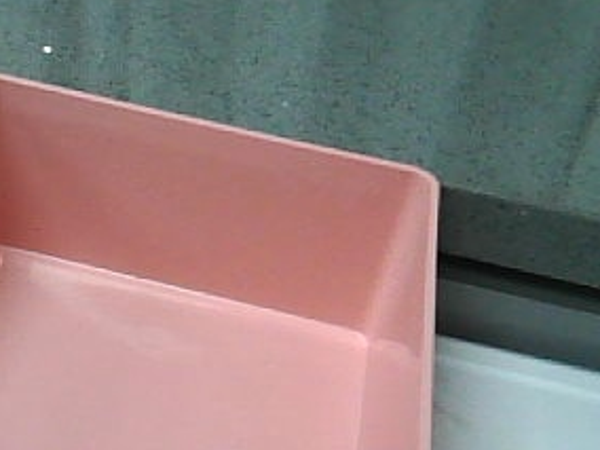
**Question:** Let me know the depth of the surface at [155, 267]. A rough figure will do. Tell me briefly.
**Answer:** The z-distance from the camera to the surface at [155, 267] is 55 centimeters.

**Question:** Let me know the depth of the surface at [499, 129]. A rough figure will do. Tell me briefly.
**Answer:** The z-distance from the camera to the surface at [499, 129] is 59 centimeters.

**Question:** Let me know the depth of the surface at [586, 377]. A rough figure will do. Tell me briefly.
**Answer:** The z-distance from the camera to the surface at [586, 377] is 57 centimeters.

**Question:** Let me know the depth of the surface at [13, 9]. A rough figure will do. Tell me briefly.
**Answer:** The z-distance from the camera to the surface at [13, 9] is 62 centimeters.

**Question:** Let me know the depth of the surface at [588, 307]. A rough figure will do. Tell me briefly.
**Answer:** The z-distance from the camera to the surface at [588, 307] is 55 centimeters.

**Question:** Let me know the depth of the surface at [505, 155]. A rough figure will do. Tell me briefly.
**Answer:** The z-distance from the camera to the surface at [505, 155] is 56 centimeters.

